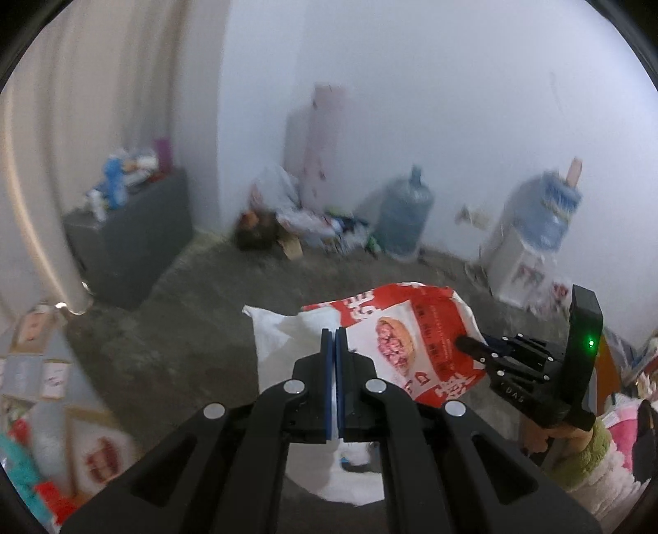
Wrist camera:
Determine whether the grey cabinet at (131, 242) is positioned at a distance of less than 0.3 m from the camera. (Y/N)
N
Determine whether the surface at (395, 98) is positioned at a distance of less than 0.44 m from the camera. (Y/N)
N
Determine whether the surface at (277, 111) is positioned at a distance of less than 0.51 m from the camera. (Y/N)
N
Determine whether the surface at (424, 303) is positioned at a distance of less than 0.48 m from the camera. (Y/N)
Y
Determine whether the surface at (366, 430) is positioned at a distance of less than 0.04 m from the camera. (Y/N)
N
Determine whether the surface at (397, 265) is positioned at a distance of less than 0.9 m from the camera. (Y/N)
N
